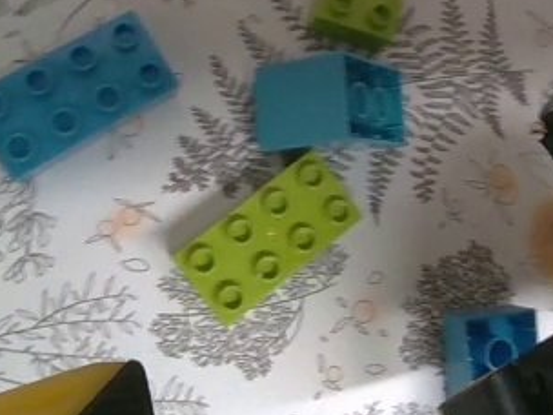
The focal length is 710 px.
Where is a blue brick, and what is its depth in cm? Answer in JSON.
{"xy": [111, 73], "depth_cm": 24.3}
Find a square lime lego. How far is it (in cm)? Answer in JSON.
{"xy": [357, 6], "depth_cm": 27.2}
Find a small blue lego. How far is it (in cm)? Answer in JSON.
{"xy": [482, 337], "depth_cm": 26.9}
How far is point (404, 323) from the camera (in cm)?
28.2
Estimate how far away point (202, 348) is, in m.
0.258
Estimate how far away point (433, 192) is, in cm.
29.2
